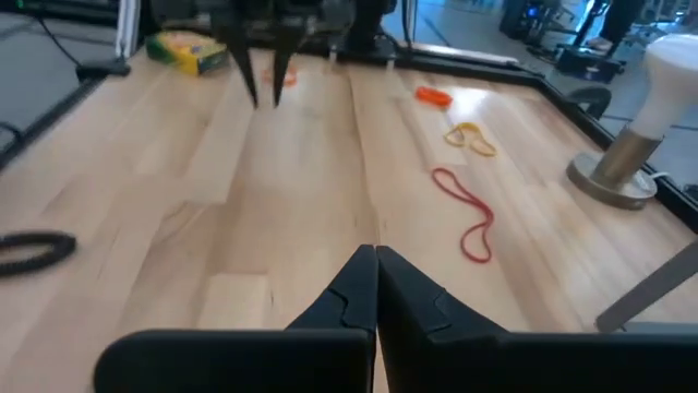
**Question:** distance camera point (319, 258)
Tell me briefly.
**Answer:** Depth: 28.6 centimetres.

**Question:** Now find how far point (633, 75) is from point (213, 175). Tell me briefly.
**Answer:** Straight line: 504.4 centimetres.

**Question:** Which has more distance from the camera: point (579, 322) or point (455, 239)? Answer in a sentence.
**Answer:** Point (455, 239) sits farther back.

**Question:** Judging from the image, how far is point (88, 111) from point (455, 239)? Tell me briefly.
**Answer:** About 42.2 centimetres.

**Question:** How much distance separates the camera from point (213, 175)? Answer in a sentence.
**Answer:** Point (213, 175) sits about 34.7 centimetres away.

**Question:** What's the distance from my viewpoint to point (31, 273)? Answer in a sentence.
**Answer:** I'd estimate 23.7 centimetres.

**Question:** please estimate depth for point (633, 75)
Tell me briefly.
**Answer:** About 388.2 centimetres.

